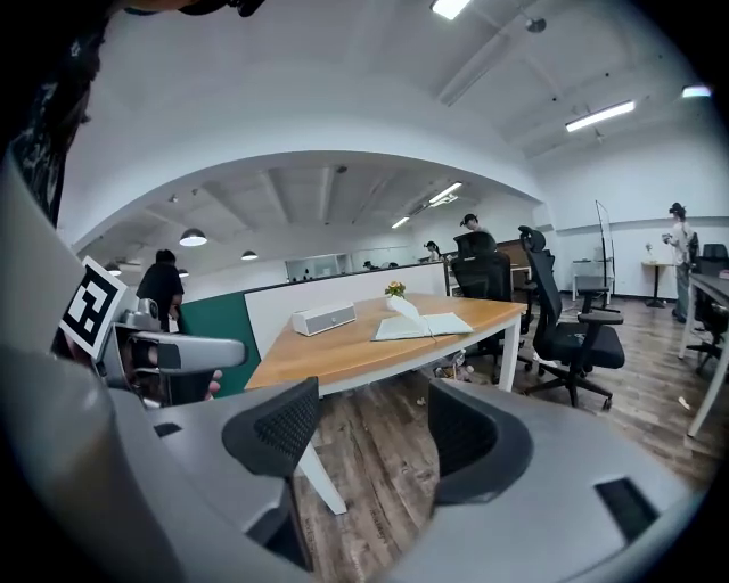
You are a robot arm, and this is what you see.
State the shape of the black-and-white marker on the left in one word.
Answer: Square
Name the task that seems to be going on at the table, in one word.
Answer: Tidying
Can you tell how far the open notebook located at <424, 327> is from the camera (meters)? Leave out the unit.
Answer: 0.534
The white box located at <322, 320> or the point located at <330, 347>: which one is farther away from the camera?
Answer: white box
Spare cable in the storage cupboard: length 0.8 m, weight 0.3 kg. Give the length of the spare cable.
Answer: 0.8 m
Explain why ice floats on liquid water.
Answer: Ice floats because water expands as it freezes, making ice less dense than liquid water.
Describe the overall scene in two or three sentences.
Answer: A wide, fisheye view shows an open office with white walls, a wood-look floor and ceiling lights. A wooden-topped table with white legs stands in front of the gripper, holding a few small items, with black office chairs to its right. Several people are farther back in the room.
